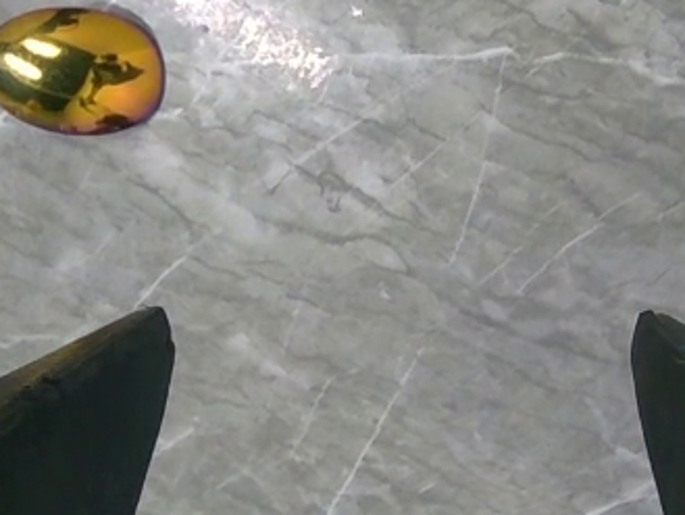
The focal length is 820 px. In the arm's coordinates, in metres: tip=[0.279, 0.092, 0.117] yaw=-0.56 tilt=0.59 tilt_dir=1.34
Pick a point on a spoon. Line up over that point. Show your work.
Spoon: at (73, 69)
Spot straight below the gripper: (487, 183)
Offset right in the image: about -0.124 m
Offset up in the image: about 0.033 m
Image right, in the arm's axes = (cos(yaw), sin(yaw)) = (cos(-0.56), sin(-0.56)) = (0.847, -0.531)
Image up, in the arm's axes = (-sin(yaw), cos(yaw)) = (0.531, 0.847)
Move = offset right * image right + offset up * image up = -0.124 * (0.847, -0.531) + 0.033 * (0.531, 0.847) = (-0.088, 0.094) m
Target = tip + move = (0.279, 0.092) + (-0.088, 0.094) = (0.191, 0.186) m
Distance to move = sqrt((-0.088)^2 + 0.094^2) = 0.129 m
Lined up to begin with (within 0.02 m)? 0.129 >= 0.02, so no
